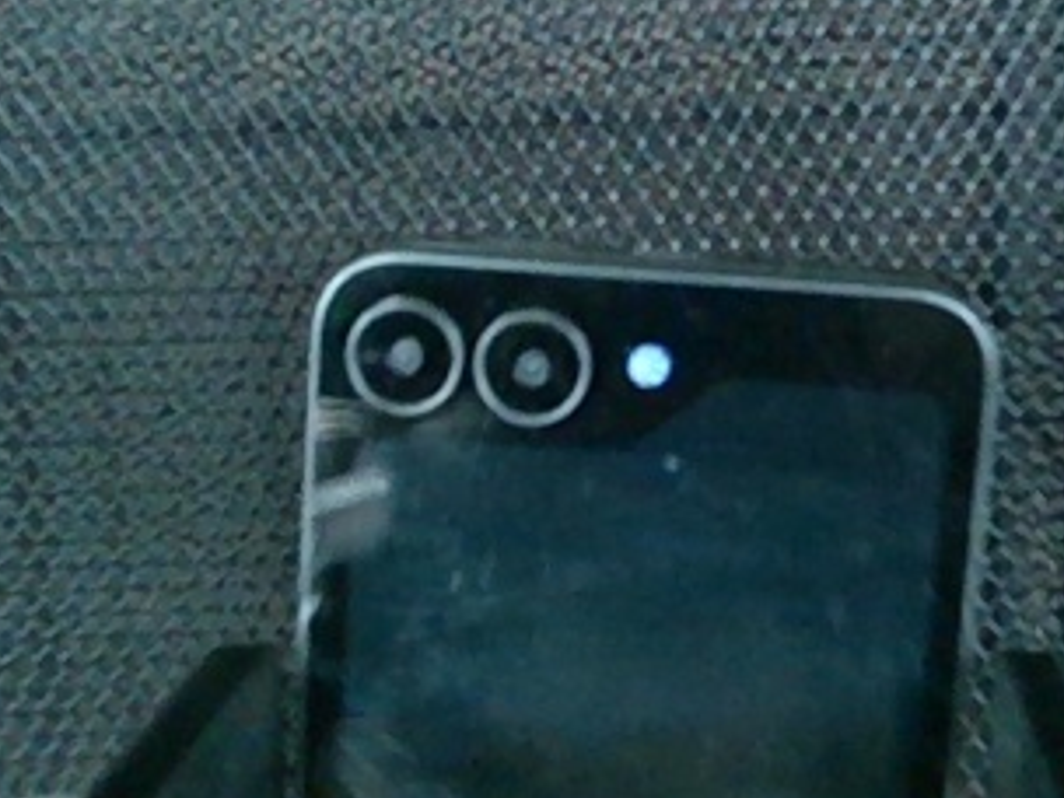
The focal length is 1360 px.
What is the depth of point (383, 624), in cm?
15.1
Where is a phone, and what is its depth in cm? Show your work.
Location: (638, 523)
Opposite edges: (302, 608), (959, 643)
Apparent size = √((959 - 302)² + (643 - 608)²) = 658 px
Real size ≈ 7.4 cm
Depth = focal length · real size / apparent size = 1360 · 7.4 / 658 = 15.3 cm
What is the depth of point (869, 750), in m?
0.156
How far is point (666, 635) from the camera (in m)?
0.153
